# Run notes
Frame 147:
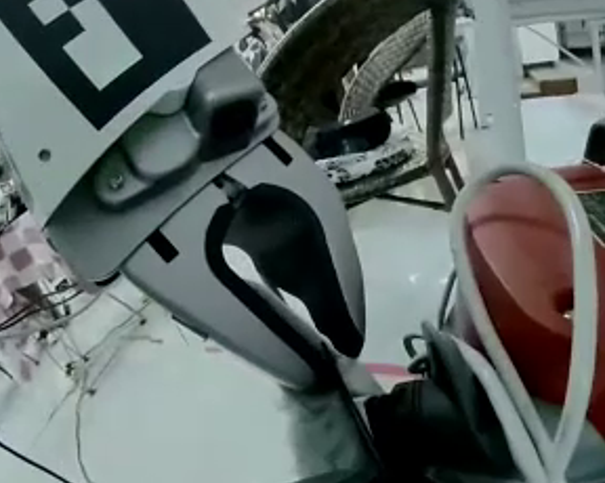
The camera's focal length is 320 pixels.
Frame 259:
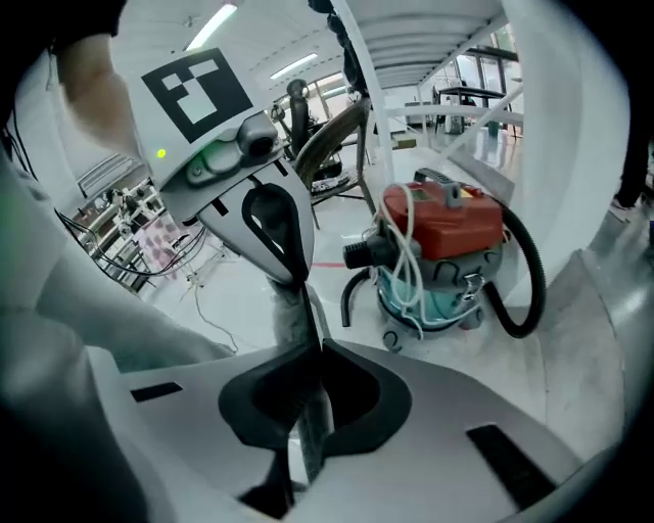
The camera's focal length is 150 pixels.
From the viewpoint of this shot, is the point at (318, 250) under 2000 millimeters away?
Yes.

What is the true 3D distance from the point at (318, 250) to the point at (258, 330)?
576 millimeters.

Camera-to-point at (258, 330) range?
726 millimeters.

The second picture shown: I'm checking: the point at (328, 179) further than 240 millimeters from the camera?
Yes.

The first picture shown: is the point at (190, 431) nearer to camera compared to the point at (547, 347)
No.

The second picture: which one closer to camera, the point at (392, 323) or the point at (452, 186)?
The point at (452, 186).

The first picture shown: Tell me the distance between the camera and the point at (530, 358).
87 millimeters.

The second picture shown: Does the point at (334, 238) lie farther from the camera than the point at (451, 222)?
Yes.

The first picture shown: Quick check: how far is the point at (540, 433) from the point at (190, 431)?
874 millimeters.

